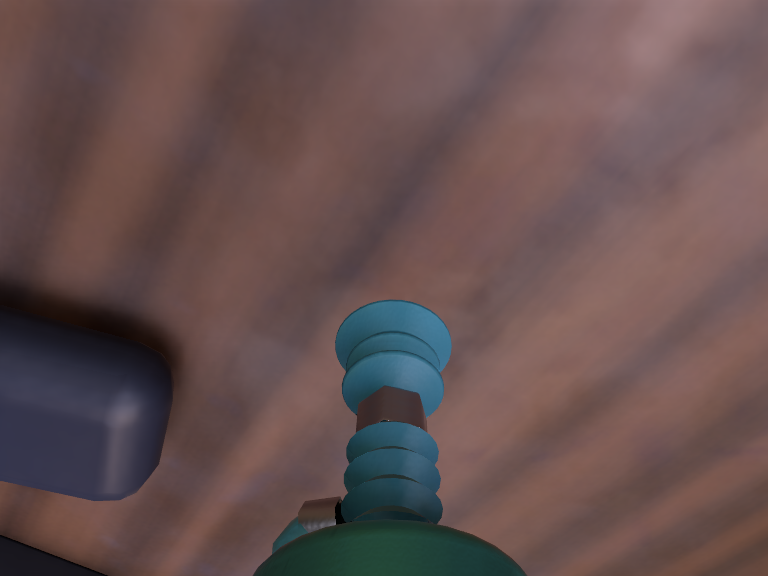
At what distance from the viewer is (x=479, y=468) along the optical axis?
212 mm

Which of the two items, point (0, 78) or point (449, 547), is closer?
point (449, 547)

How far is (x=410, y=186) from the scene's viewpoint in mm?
149

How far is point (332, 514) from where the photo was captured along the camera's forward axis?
3.51 inches

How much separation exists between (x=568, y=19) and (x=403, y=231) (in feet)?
0.21

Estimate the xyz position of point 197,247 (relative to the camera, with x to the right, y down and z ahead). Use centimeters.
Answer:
(-5.2, -1.1, 16.0)

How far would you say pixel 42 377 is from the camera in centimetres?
15.4

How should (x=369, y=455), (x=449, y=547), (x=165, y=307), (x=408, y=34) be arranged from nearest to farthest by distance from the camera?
(x=449, y=547), (x=369, y=455), (x=408, y=34), (x=165, y=307)

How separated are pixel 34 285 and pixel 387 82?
0.12 m

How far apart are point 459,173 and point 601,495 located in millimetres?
145

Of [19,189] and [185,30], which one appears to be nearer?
[185,30]

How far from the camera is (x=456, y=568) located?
0.06 metres

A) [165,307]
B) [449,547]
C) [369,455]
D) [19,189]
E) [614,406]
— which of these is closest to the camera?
[449,547]

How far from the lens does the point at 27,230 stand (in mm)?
158

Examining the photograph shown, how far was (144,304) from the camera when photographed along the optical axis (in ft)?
0.56

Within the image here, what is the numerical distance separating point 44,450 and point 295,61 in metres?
0.13

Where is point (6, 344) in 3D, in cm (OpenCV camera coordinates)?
(-10.0, 1.5, 15.3)

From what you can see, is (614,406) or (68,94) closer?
(68,94)

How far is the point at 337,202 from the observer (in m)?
0.15

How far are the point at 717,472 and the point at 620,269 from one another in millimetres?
103

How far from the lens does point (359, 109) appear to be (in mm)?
138

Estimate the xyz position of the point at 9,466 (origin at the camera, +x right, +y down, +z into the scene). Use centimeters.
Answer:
(-10.9, 5.2, 16.9)
